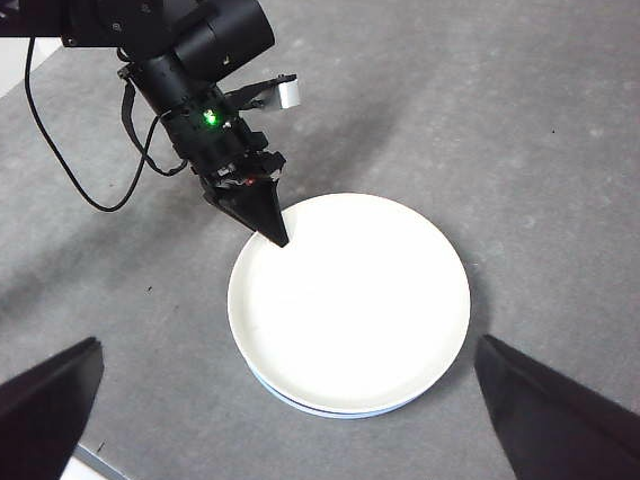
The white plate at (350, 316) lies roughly 33.4 cm from the fingertips.
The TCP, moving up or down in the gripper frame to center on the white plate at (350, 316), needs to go 16.1 cm down.
